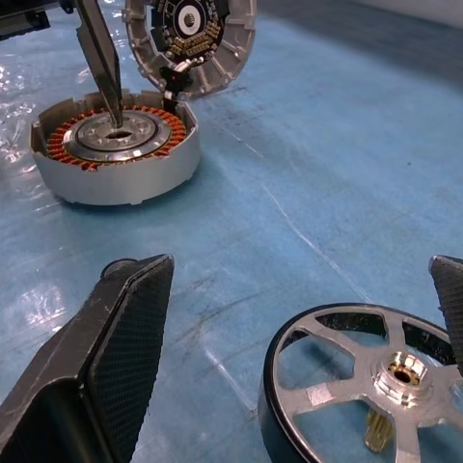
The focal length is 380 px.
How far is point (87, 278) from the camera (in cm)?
17.8
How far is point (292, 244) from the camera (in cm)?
19.8
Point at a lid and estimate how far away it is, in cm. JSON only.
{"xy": [204, 38], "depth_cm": 23.0}
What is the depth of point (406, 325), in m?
0.150
